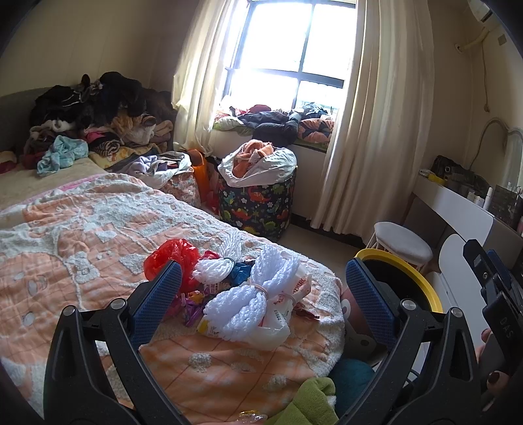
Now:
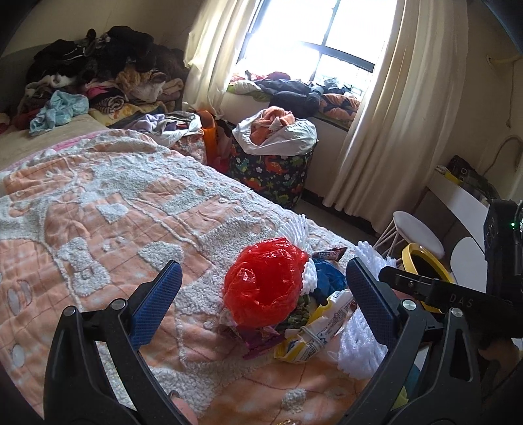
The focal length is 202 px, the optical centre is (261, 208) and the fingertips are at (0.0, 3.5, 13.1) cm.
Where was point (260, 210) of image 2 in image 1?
[212, 232]
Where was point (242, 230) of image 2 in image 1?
[195, 246]
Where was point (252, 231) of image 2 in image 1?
[202, 247]
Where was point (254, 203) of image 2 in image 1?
[209, 227]
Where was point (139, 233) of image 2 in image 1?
[122, 248]
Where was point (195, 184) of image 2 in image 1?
[166, 215]
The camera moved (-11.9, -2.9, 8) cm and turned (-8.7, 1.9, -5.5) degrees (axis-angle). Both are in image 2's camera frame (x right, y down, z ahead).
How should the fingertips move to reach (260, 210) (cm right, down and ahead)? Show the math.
Match in image 1: (212, 232)
Lens distortion: small
With the camera's turn undone = (212, 232) rotated by (8.7, -1.9, 5.5) degrees = (204, 196)
Shift in x = 204 − 260 = -56 px
Pixels from centre = 204 − 261 = -57 px
Depth = (focal length × move right − pixels from centre × move ahead) / shift = (202 × (-11.9) − (-57) × 8) / (-56) = (-2403.8 − (-456)) / (-56) = -1947.8 / (-56) = 34.8 cm
Right of the camera = (x − centre x) × depth / focal length = (260 − 261) × 34.8 / 202 = -0.2 cm
Down from the camera = (y − centre y) × depth / focal length = (210 − 208) × 34.8 / 202 = 0.3 cm
From the fingertips = (right, down, depth) − fingertips = (-0.2, 0.3, 34.8) − (0.0, 3.5, 13.1) = (-0.2, -3.2, 21.7) cm
Would closing now pinch that exact spot? no
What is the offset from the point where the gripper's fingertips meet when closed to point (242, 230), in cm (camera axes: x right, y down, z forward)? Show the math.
Match in image 1: (195, 246)
Lens distortion: too large to triangulate
Depth by eye ≈ 30.2 cm
Right of the camera = (x − centre x) × depth / focal length = (242 − 261) × 30.2 / 202 = -2.8 cm
Down from the camera = (y − centre y) × depth / focal length = (230 − 208) × 30.2 / 202 = 3.3 cm
From the fingertips = (right, down, depth) − fingertips = (-2.8, 3.3, 30.2) − (0.0, 3.5, 13.1) = (-2.8, -0.2, 17.1) cm
Would closing now pinch that exact spot? no
